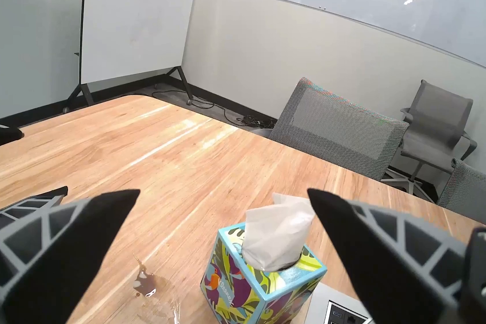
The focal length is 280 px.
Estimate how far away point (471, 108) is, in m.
1.93
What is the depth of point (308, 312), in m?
0.41
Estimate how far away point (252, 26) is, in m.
2.58
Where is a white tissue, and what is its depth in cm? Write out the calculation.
Location: (280, 231)
Endpoints: (244, 229), (307, 237)
Apparent span = √((307 - 244)² + (237 - 229)²) = 64 px
True span ≈ 7.5 cm
Depth = focal length × true span / apparent span = 280 × 7.5 / 64 = 32.8 cm
